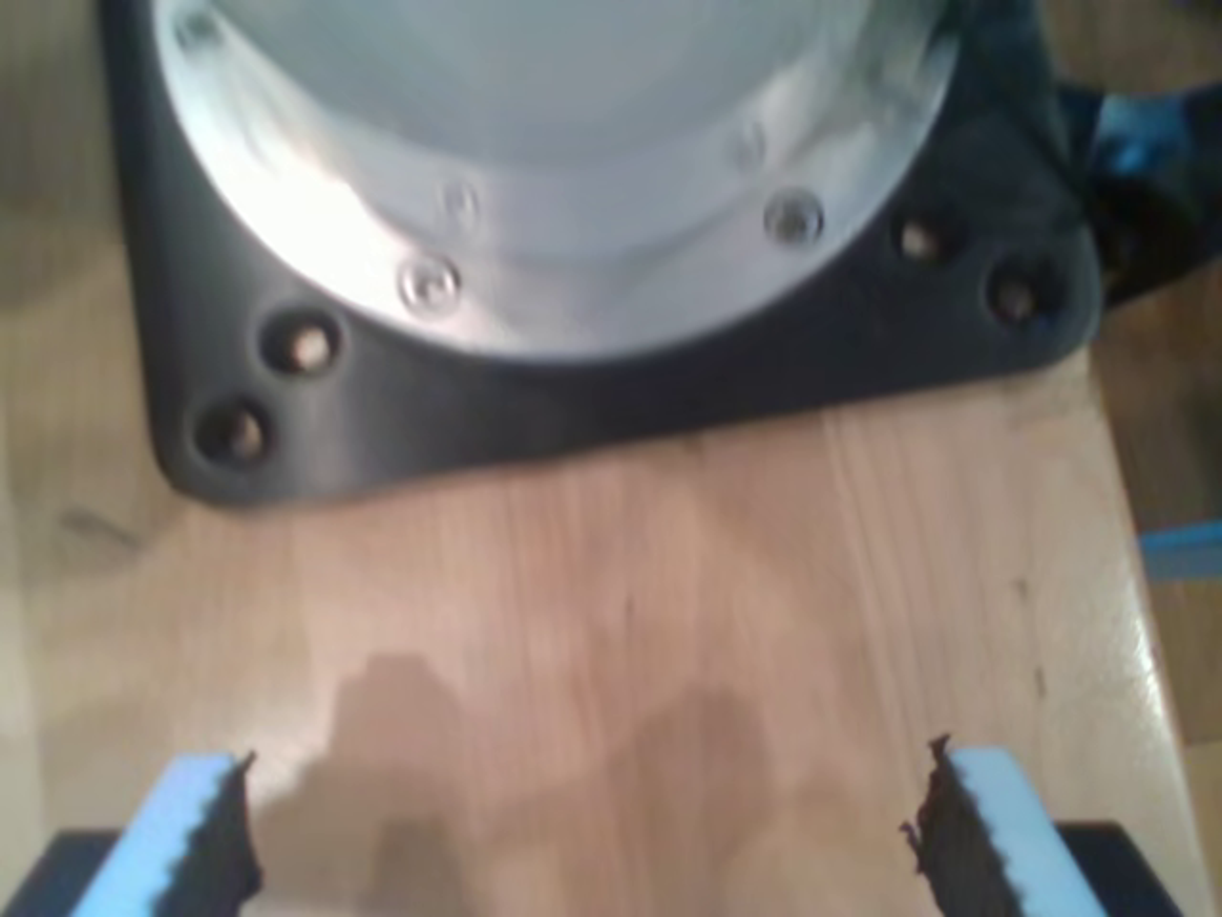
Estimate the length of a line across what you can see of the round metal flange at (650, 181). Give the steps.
True span ≈ 9.7 cm
Opposite edges: (210, 181), (900, 181)
Span in the image = 900 − 210 = 690 px
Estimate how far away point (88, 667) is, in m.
0.179
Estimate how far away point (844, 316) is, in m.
0.161
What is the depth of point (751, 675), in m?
0.176
